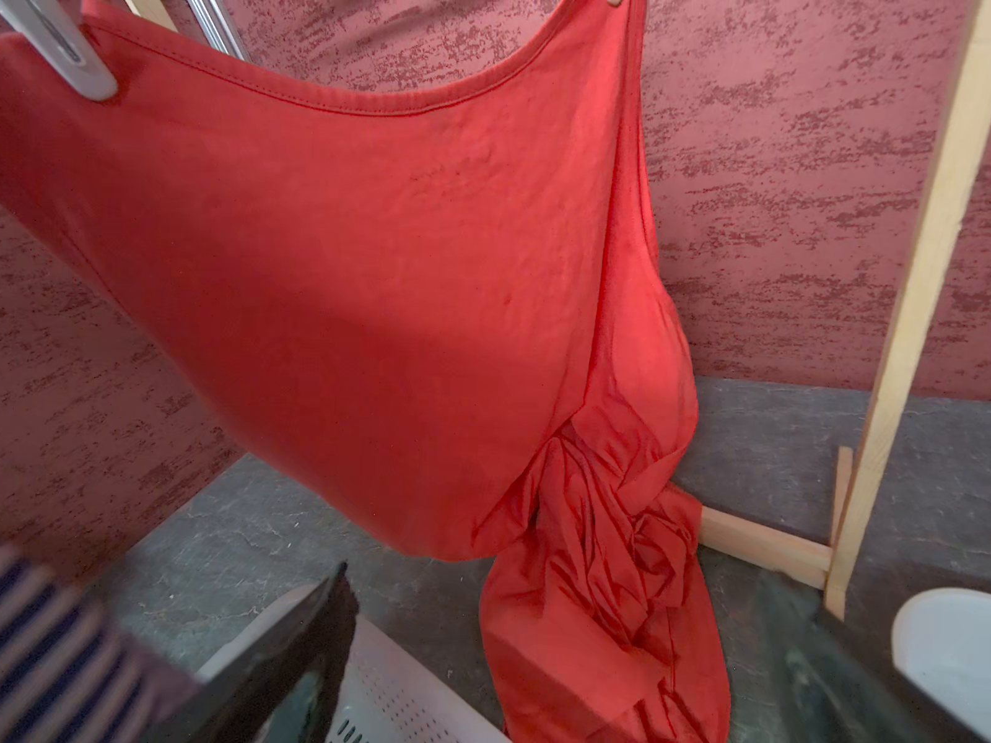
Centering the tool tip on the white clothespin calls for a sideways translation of 0.179m to the left.
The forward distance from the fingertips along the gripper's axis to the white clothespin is 0.118m.
